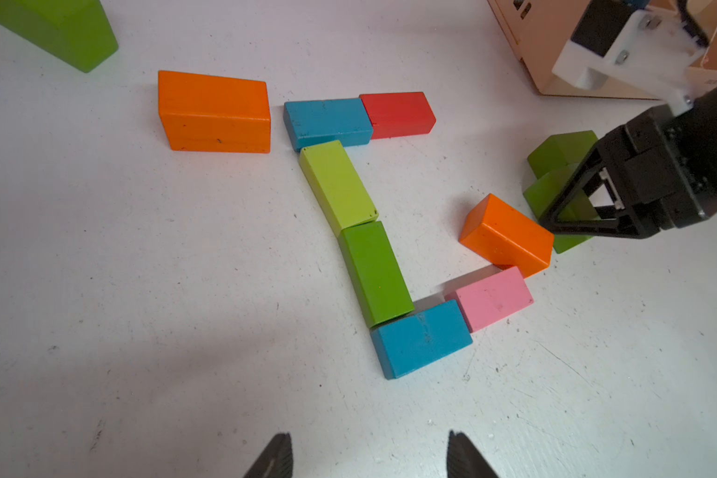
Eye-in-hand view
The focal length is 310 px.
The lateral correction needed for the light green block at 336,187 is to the left.
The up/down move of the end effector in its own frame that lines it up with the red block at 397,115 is 0.082 m up.
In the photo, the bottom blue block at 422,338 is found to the right of the gripper.
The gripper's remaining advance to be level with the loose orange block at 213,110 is 0.139 m.
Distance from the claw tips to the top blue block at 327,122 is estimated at 0.199 m.
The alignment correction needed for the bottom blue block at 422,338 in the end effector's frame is 0.034 m to the right and 0.030 m down.
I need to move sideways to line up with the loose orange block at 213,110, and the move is 0.089 m to the left.
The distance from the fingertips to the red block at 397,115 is 0.225 m.
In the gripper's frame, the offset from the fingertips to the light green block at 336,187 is 0.020 m to the left, 0.043 m up and 0.147 m forward.
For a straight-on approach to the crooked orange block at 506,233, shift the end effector 0.098 m to the right and 0.012 m up.
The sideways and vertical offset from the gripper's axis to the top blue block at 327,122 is 0.028 m to the left and 0.078 m up.
